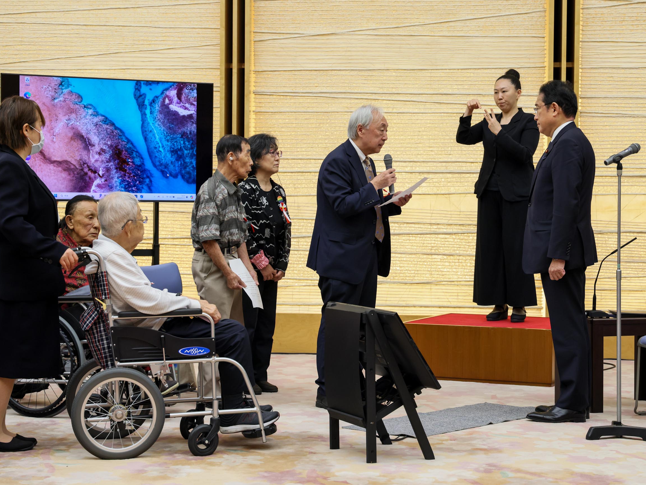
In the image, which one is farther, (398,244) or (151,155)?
(398,244)

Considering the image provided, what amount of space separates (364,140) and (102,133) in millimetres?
1615

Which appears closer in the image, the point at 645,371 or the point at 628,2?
the point at 645,371

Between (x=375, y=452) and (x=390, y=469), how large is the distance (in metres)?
0.11

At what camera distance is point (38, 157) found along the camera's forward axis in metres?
4.44

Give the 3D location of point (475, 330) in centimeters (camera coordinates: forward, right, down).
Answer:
(458, 92, 53)

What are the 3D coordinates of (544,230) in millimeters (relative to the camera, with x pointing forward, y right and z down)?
(3712, 1079, -60)

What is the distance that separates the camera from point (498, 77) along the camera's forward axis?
5866mm

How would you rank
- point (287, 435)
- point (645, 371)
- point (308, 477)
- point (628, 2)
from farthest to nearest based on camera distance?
point (628, 2), point (645, 371), point (287, 435), point (308, 477)

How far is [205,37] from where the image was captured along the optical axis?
6.11 m

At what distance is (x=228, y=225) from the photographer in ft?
13.4

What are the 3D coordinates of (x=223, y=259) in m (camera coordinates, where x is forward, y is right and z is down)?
(4.02, -0.52, 0.09)

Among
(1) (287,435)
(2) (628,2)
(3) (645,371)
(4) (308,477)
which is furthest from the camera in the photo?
(2) (628,2)

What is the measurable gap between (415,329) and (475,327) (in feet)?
1.26

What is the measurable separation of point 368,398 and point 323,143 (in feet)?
11.5

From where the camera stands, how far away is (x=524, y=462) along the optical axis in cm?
295

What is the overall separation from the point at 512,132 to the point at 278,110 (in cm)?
222

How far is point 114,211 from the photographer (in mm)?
3126

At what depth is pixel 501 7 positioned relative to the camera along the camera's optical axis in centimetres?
598

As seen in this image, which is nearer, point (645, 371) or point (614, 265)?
point (645, 371)

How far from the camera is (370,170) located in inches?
161

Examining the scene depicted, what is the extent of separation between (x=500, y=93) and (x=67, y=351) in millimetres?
2852

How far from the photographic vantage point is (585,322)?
3721 mm
